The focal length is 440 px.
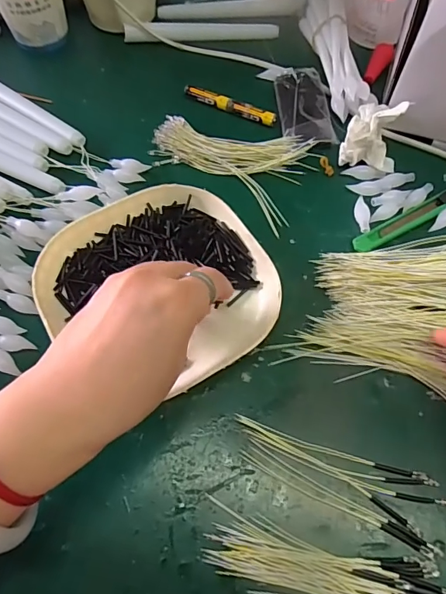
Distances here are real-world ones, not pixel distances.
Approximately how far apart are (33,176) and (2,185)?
2.4cm

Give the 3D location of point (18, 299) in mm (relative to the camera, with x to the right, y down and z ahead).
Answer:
(-136, 1, 292)

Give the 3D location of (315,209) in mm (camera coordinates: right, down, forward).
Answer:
(70, -66, 330)

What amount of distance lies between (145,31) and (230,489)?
399 mm

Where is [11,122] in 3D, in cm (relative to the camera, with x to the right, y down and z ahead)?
(-17.5, -14.5, 35.6)

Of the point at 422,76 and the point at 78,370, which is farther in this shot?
the point at 422,76

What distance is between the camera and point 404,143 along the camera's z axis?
0.356 metres

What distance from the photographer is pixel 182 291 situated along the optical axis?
0.675ft

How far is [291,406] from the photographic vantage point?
0.871 feet

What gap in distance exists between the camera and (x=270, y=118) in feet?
1.191

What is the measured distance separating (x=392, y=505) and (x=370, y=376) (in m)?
0.070

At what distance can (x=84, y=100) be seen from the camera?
0.380m

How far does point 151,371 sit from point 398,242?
8.16 inches

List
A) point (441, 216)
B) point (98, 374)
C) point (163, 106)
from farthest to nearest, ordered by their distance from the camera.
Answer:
point (163, 106) > point (441, 216) > point (98, 374)

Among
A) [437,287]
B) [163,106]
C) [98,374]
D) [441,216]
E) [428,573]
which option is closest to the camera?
[98,374]

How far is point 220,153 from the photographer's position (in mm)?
346

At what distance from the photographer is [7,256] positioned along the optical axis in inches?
11.93

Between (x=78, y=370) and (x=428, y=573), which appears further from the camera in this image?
(x=428, y=573)

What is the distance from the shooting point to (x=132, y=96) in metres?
0.385

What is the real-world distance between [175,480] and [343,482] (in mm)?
92

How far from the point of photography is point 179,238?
303 millimetres

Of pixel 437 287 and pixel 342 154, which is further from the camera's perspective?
pixel 342 154

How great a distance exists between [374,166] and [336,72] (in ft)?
0.304
